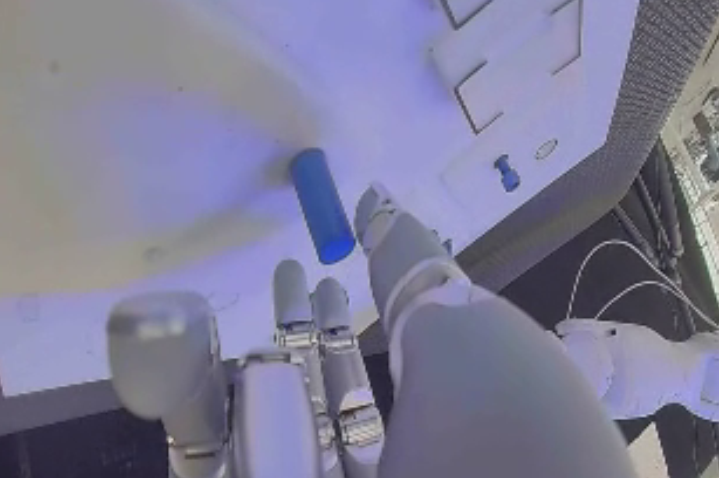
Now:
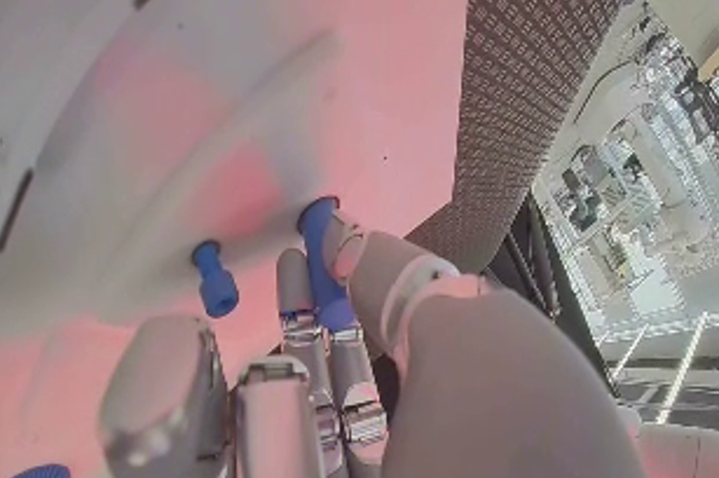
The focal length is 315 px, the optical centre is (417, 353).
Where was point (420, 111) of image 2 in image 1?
[598, 97]
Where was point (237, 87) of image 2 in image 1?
[539, 92]
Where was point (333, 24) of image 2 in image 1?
[575, 67]
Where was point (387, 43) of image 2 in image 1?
[591, 71]
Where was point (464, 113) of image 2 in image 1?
[619, 96]
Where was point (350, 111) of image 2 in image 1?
[570, 100]
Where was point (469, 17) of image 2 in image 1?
[627, 52]
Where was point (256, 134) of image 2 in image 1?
[537, 110]
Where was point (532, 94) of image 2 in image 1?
[660, 80]
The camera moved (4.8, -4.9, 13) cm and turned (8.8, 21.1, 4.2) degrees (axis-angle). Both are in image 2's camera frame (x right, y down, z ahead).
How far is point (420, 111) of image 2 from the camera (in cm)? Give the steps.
Match in image 1: (598, 97)
Lens distortion: too large to triangulate
Depth by eye: about 12.7 cm
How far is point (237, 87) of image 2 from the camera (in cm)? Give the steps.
Match in image 1: (539, 92)
Lens distortion: too large to triangulate
Depth by eye: about 6.4 cm
